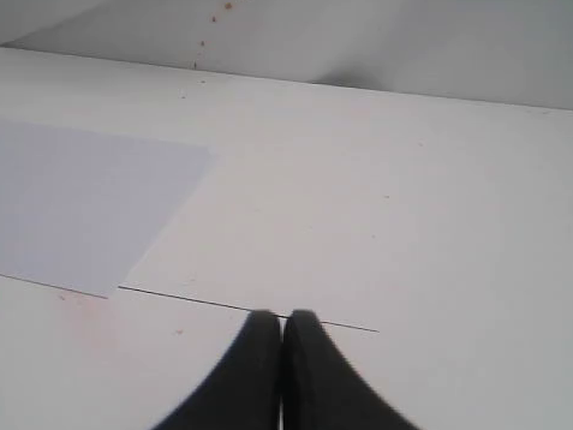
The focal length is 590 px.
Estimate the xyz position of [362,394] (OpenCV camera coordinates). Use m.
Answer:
(0.011, 0.025, 0.084)

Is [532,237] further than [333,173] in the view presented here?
No

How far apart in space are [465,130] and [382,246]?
0.748 ft

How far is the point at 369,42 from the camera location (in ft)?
2.159

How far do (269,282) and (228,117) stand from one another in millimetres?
263

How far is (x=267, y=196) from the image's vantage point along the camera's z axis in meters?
0.487

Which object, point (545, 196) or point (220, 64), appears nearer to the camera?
point (545, 196)

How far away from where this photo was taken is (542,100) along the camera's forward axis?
65.7 centimetres

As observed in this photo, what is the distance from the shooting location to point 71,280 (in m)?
0.391

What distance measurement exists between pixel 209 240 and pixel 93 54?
16.25 inches

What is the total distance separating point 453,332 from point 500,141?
0.282m

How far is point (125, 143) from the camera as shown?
0.554m

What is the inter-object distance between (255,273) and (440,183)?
0.661 ft

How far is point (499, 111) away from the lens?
646 mm

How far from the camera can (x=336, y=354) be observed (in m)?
0.097

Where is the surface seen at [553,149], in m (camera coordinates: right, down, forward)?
(0.254, -0.062, 0.575)

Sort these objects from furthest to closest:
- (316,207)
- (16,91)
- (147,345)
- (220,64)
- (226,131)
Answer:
(220,64), (16,91), (226,131), (316,207), (147,345)

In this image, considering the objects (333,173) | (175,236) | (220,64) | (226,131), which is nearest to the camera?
(175,236)

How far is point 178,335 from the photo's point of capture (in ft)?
1.165

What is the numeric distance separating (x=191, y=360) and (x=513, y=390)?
0.181m

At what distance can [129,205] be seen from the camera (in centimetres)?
46.7

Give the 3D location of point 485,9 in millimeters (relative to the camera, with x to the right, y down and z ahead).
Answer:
(203, -210, 614)

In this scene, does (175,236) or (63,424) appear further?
(175,236)
